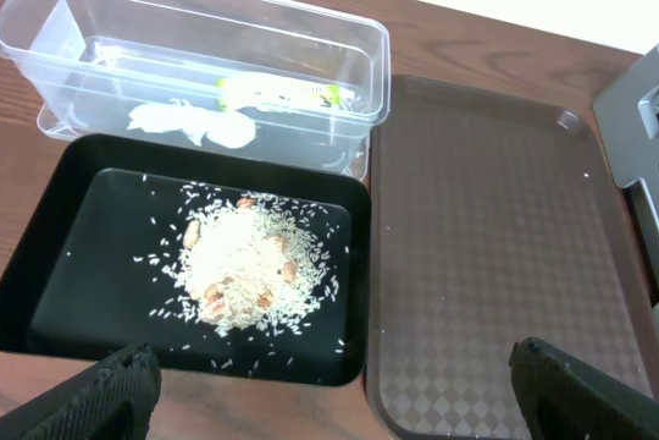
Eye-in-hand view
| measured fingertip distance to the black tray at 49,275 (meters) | 0.324 |
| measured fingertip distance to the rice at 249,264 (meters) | 0.269 |
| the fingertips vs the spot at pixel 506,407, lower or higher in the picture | higher |
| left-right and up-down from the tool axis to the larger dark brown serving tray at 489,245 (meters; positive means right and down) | 0.167, 0.135 |
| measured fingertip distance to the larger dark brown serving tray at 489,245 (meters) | 0.364 |
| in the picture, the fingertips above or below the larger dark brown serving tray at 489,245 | below |
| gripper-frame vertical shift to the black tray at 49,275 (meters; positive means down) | 0.109 |
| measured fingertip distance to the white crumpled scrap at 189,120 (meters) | 0.324 |
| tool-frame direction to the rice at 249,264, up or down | down |
